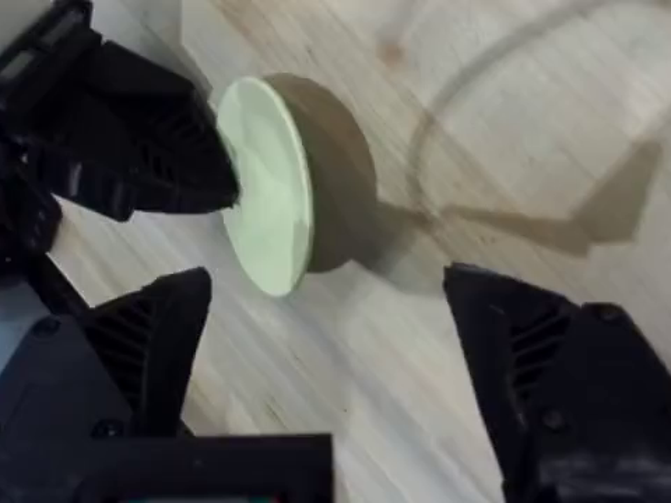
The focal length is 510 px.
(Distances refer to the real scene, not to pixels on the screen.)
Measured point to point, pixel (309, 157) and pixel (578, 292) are 0.149 metres apart.
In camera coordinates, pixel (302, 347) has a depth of 0.337 metres.
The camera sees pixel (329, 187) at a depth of 0.279 metres.
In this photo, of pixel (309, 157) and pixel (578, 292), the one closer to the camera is pixel (578, 292).
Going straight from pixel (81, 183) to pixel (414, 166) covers 0.161 metres.
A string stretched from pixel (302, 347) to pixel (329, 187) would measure 0.115 metres.
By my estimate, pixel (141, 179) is 0.246 metres from the camera.
